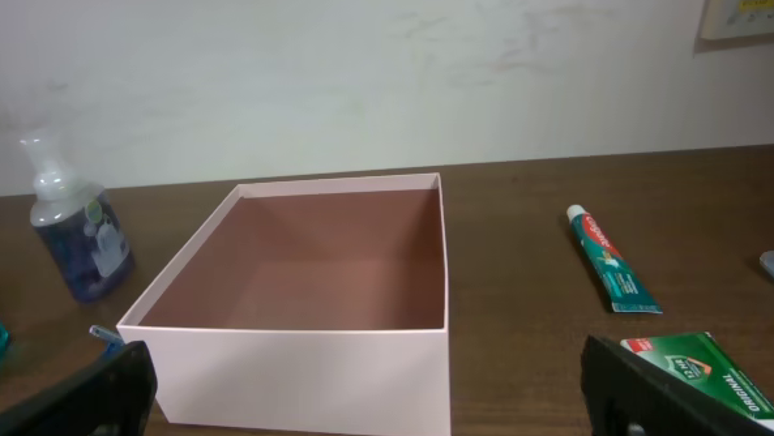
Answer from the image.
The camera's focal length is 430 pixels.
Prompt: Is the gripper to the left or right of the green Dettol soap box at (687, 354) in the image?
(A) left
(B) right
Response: A

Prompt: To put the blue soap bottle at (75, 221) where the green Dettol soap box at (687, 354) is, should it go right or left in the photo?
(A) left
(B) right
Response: B

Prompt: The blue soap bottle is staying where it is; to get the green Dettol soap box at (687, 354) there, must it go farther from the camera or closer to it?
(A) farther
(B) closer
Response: A

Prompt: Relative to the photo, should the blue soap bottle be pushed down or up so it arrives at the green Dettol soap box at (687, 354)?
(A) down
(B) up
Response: A

